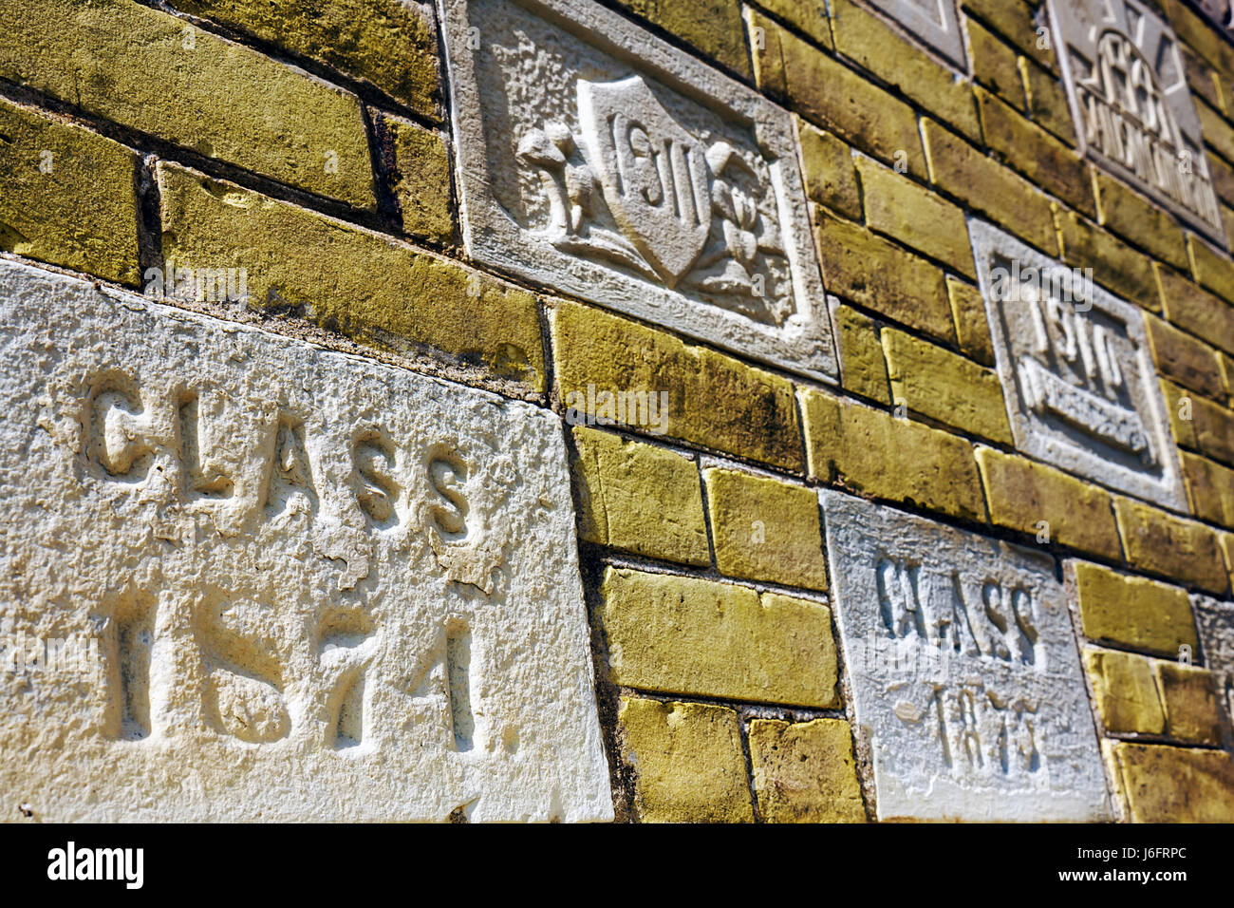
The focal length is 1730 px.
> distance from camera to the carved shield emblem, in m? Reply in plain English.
It's 1.074 meters away.
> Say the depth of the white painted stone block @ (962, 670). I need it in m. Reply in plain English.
Estimated at 1.096 meters.
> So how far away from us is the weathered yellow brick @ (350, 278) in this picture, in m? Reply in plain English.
Looks like 0.900 meters.
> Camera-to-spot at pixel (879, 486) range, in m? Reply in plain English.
Its depth is about 1.115 meters.
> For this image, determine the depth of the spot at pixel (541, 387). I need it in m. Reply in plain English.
It's 0.957 meters away.
